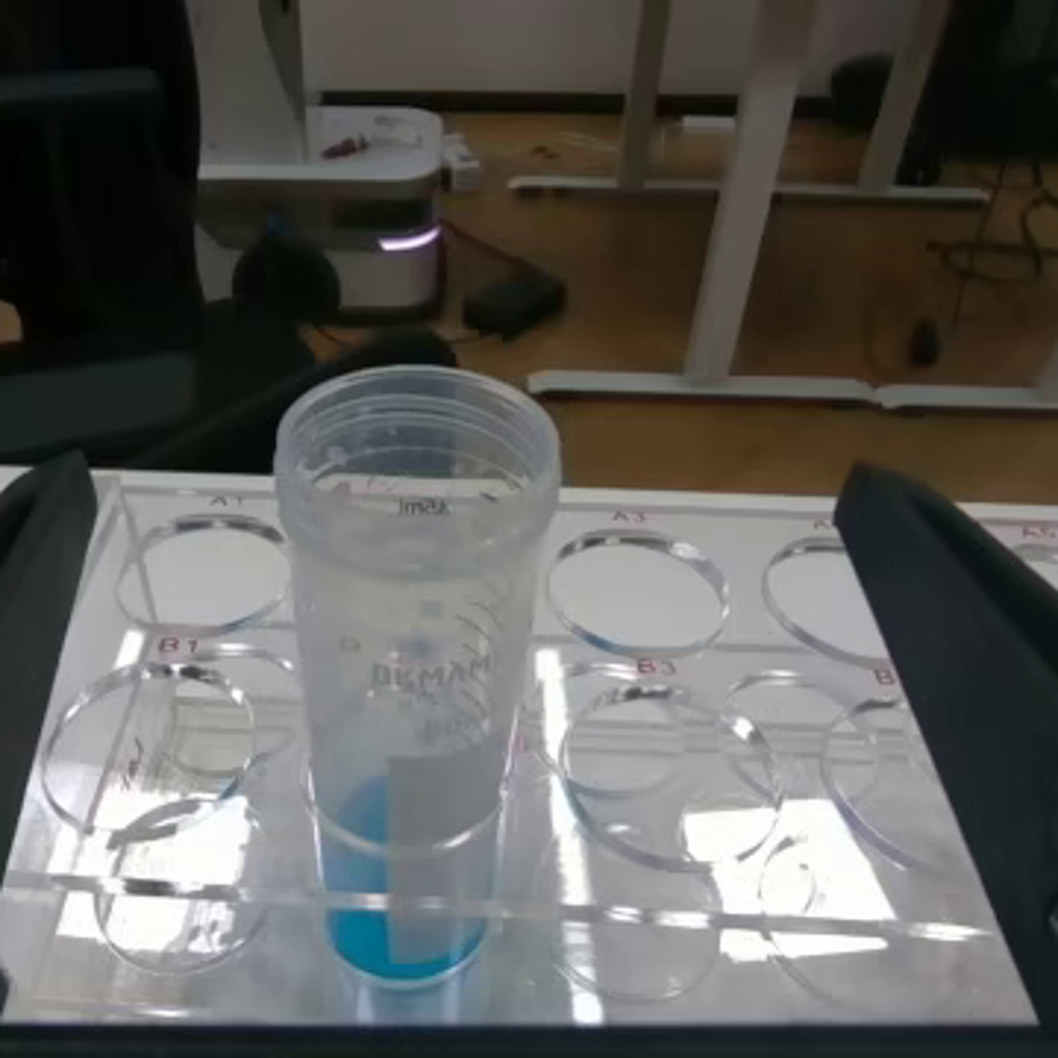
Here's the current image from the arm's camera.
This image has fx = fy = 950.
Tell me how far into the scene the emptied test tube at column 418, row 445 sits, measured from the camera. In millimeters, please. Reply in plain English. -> The emptied test tube at column 418, row 445 has a depth from the camera of 108 mm.
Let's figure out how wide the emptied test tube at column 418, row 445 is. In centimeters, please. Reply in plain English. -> The true width of the emptied test tube at column 418, row 445 is 2.6 cm.
